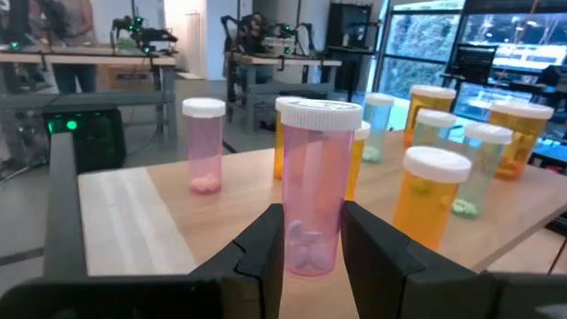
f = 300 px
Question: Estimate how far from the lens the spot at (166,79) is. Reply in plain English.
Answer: It's 2.62 metres away.

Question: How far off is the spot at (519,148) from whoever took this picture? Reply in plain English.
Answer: Maybe 0.27 metres.

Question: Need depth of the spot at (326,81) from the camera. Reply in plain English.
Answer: Estimated at 3.72 metres.

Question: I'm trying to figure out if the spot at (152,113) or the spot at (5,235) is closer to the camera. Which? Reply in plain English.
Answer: The nearer one is the spot at (5,235).

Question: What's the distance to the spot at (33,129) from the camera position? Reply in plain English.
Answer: The depth is 2.24 metres.

